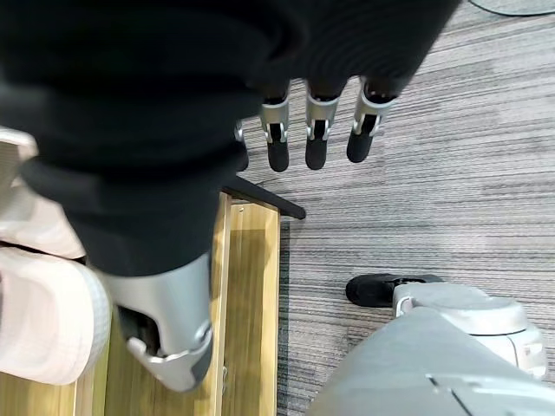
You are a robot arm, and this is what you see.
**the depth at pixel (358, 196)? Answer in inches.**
22.9

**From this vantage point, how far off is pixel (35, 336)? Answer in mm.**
205

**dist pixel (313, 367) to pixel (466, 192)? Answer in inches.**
17.8

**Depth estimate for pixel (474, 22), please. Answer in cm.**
53.4

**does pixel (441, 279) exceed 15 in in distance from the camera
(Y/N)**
Y

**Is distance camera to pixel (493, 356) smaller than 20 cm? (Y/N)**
Y

